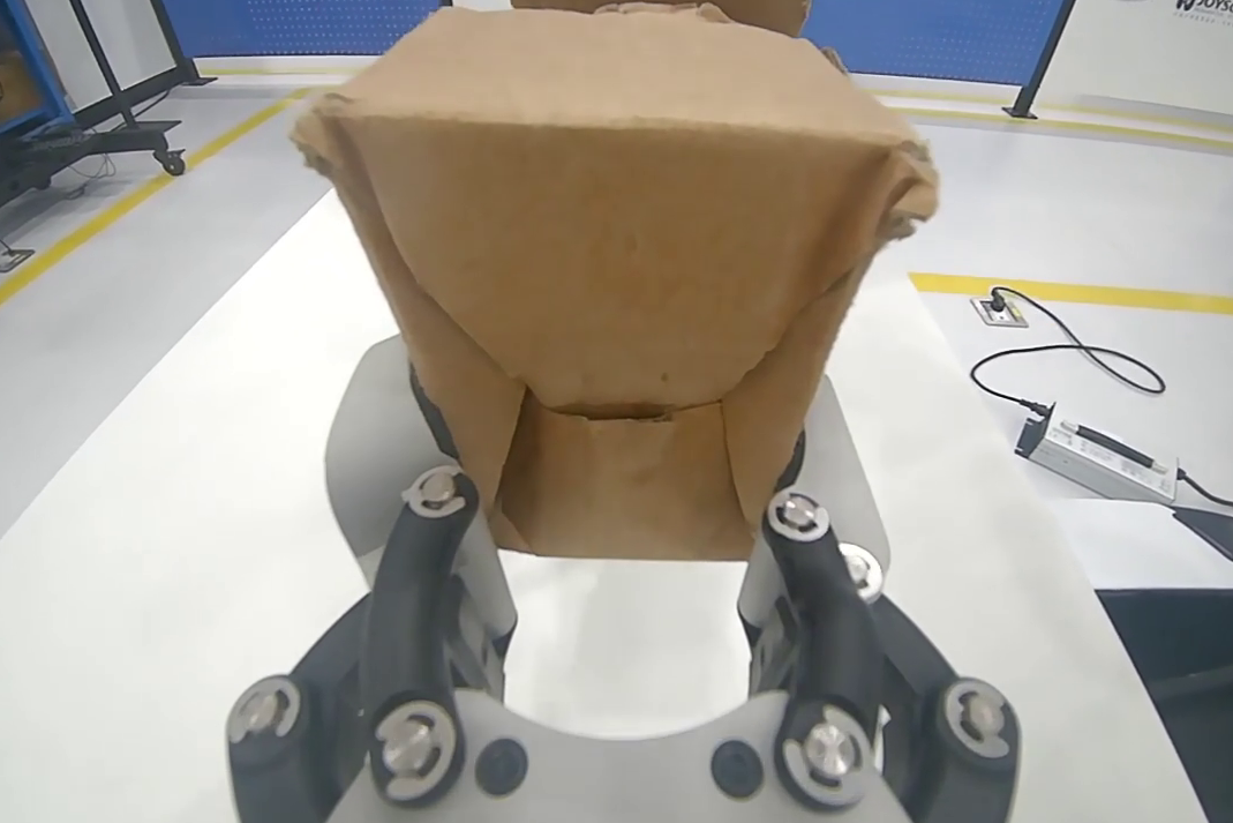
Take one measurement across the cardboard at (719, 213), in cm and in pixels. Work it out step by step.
Real size: about 7.4 cm
Opposite edges: (414, 366), (905, 121)
Size in the image = sqrt((905 - 414)^2 + (366 - 121)^2) = 549 px
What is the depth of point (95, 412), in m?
1.132
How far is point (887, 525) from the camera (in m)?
0.320
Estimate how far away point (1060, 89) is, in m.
2.772
